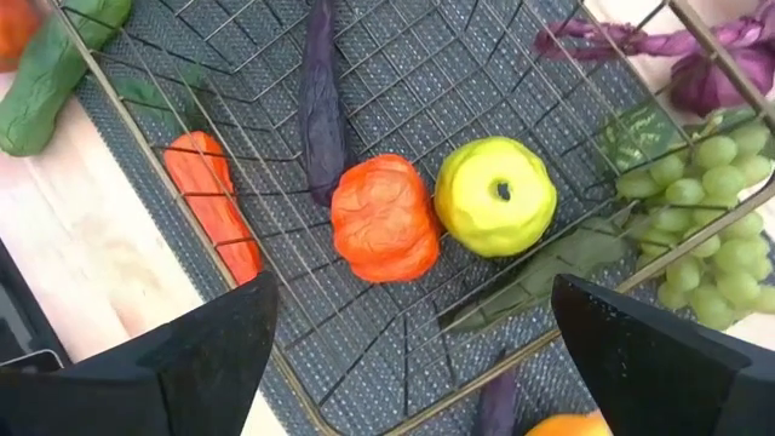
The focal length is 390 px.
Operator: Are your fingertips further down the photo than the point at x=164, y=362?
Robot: No.
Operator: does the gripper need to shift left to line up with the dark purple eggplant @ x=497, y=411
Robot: no
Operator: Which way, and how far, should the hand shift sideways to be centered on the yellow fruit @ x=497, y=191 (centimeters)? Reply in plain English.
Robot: The horizontal offset in the image from the tool tip to the yellow fruit @ x=497, y=191 is 5.2 centimeters right.
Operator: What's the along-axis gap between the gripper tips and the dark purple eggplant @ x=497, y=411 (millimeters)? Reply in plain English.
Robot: The remaining forward travel before the fingers are even with the dark purple eggplant @ x=497, y=411 is 102 millimeters.
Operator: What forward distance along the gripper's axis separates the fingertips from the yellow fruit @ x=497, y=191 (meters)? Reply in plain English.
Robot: Along the tool axis, the yellow fruit @ x=497, y=191 sits beyond the tool tip by 0.113 meters.
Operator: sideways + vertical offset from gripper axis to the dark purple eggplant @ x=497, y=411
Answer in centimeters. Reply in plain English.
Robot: The alignment correction needed for the dark purple eggplant @ x=497, y=411 in the tool frame is 6.5 centimeters right and 15.3 centimeters down.
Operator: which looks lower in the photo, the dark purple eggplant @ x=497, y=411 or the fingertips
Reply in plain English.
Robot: The dark purple eggplant @ x=497, y=411 is lower in the photo.
